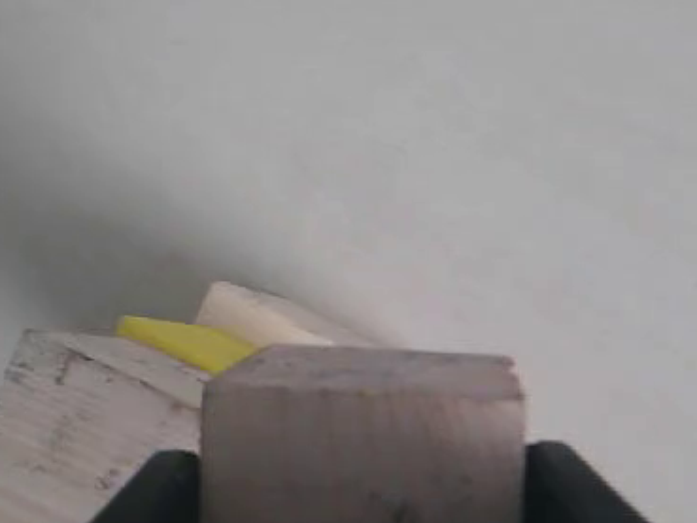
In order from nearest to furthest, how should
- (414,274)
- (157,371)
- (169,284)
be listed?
(157,371) < (414,274) < (169,284)

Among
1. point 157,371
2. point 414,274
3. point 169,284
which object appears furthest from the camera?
point 169,284

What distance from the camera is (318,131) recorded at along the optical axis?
1.287 ft

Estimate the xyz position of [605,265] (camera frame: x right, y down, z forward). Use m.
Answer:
(0.097, 0.001, 0.353)

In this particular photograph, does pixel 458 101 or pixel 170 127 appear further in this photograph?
pixel 170 127

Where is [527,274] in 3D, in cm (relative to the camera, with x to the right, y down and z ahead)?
(6.9, 0.5, 36.0)

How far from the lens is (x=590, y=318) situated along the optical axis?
35.2 cm

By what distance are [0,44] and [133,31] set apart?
0.070m

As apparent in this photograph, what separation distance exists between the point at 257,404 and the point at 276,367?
16mm

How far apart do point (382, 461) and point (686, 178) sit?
0.274 m

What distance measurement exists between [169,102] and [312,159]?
2.92 inches

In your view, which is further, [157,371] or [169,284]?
[169,284]

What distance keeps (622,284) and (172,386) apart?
0.674 ft

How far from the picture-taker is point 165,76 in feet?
1.367

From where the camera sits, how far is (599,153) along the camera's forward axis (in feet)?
1.176

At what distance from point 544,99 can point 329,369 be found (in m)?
0.264

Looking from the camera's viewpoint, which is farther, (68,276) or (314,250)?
(68,276)

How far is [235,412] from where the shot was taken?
0.366 feet

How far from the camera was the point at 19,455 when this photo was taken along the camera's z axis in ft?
0.655

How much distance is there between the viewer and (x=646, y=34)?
0.359 metres

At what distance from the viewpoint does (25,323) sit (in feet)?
1.388

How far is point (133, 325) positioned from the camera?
252 millimetres

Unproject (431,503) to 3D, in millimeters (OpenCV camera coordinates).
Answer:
(10, 28, 109)
